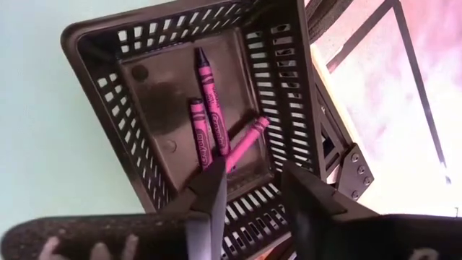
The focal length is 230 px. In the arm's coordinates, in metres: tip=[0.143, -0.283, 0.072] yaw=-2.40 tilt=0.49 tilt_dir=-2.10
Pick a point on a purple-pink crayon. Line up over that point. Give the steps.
Purple-pink crayon: pixel (255, 131)
Spot straight below the gripper: (207, 140)
Offset right in the image ~ 0.040 m
Offset up in the image ~ 0.002 m
Image right, in the arm's axes = (cos(yaw), sin(yaw)) = (cos(-2.40), sin(-2.40)) = (-0.737, -0.675)
Image up, in the arm's axes = (-sin(yaw), cos(yaw)) = (0.675, -0.737)
Move = offset right * image right + offset up * image up = 0.040 * (-0.737, -0.675) + 0.002 * (0.675, -0.737) = (-0.028, -0.028) m
New position = tip + move = (0.143, -0.283) + (-0.028, -0.028) = (0.115, -0.311) m
Length of the move = sqrt((-0.028)**2 + (-0.028)**2) = 0.040 m
Lined up before moving (within 0.02 m)? 0.040 >= 0.02, so no
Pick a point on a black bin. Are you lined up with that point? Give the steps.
Black bin: pixel (116, 37)
Spot straight below the gripper: (207, 140)
Offset right in the image ~ -0.052 m
Offset up in the image ~ 0.060 m
Image right, in the arm's axes = (cos(yaw), sin(yaw)) = (cos(-2.40), sin(-2.40)) = (-0.737, -0.675)
Image up, in the arm's axes = (-sin(yaw), cos(yaw)) = (0.675, -0.737)
Move = offset right * image right + offset up * image up = -0.052 * (-0.737, -0.675) + 0.060 * (0.675, -0.737) = (0.079, -0.009) m
New position = tip + move = (0.143, -0.283) + (0.079, -0.009) = (0.222, -0.292) m
Length of the move = sqrt(0.079**2 + (-0.009)**2) = 0.080 m
Lined up (within 0.02 m)? 0.080 >= 0.02, so no
